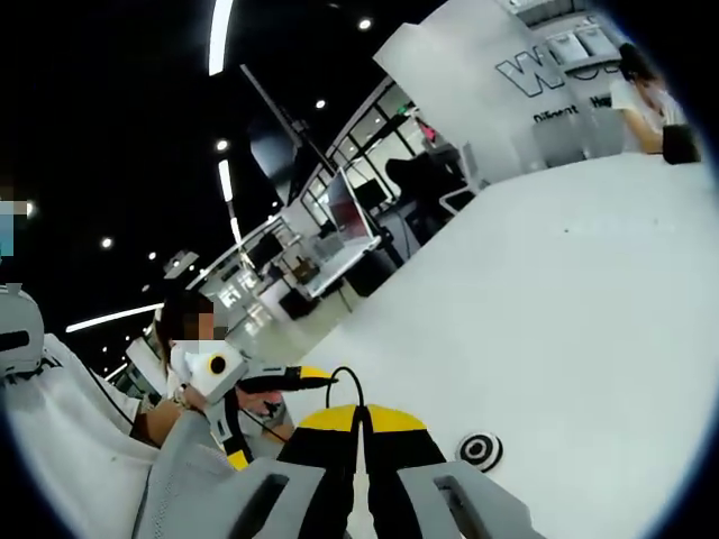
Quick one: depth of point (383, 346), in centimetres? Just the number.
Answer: 42.3
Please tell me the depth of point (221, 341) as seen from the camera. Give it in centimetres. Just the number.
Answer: 25.0
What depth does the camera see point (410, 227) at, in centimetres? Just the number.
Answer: 208.5
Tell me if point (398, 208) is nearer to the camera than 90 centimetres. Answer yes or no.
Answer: No.
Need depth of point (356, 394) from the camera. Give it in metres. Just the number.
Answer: 0.349
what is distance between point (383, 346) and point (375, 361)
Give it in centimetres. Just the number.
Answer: 3.5
